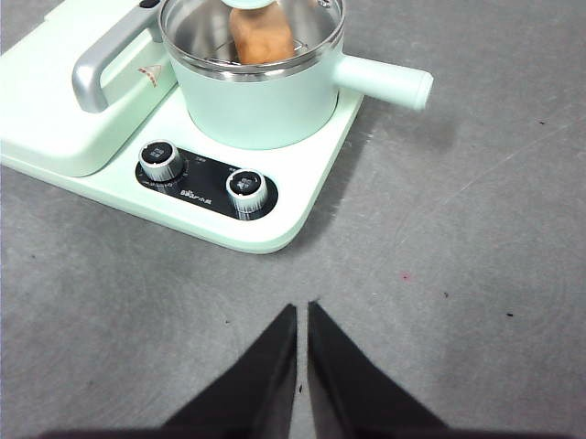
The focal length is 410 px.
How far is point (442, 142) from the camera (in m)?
0.46
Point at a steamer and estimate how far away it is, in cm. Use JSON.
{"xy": [261, 101], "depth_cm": 33.6}
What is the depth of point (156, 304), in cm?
36.1
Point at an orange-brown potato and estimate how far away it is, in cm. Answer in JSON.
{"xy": [261, 36], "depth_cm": 34.9}
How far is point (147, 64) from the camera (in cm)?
40.1
